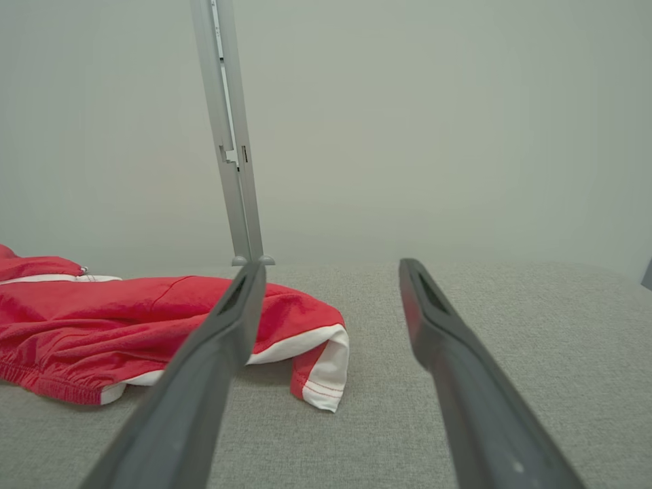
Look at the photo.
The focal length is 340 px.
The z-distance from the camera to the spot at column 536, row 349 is thirty-one centimetres.
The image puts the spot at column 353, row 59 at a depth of sixty-four centimetres.
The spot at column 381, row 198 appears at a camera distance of seventy-five centimetres.
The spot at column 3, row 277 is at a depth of forty-three centimetres.
